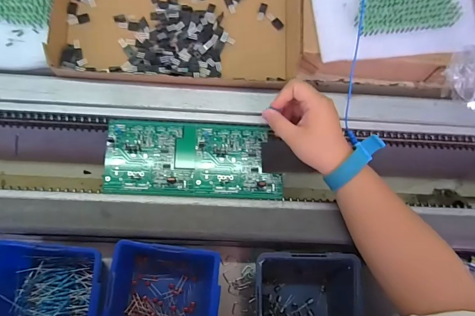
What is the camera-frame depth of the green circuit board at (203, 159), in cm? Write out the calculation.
Edges: (103, 170), (282, 176)
Physical span across the line of sight ≈ 22.3 cm
Apparent span = √((282 − 103)² + (176 − 170)²) = 179 px
Focal length ≈ 320 px
Distance = focal length × physical span / apparent span = 320 × 22.3 / 179 = 39.9 cm
